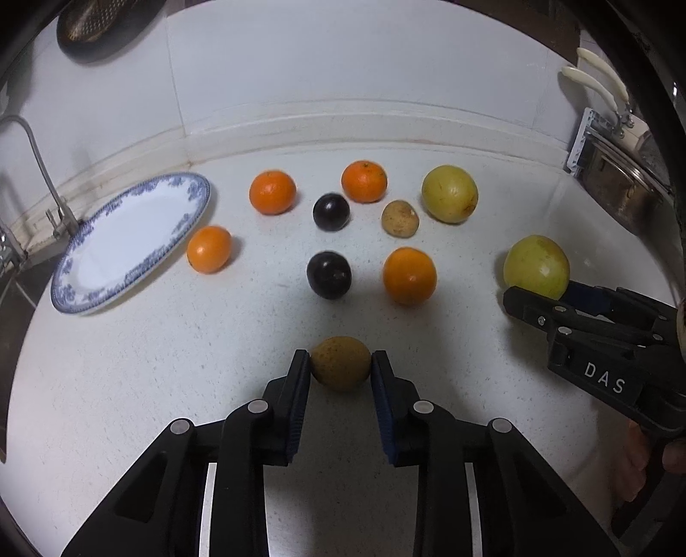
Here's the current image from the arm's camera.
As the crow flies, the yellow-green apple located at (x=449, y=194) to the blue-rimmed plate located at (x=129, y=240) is 0.300m.
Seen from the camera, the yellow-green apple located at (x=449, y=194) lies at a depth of 0.183m.
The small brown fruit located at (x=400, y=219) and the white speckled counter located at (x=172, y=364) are 0.180m apart.
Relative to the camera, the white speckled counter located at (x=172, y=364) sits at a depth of 0.130m.
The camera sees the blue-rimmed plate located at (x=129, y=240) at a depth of 0.201m.
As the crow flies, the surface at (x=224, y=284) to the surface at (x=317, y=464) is 0.128m.
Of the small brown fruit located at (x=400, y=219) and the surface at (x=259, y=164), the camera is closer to the small brown fruit located at (x=400, y=219).
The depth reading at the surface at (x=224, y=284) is 0.169m.
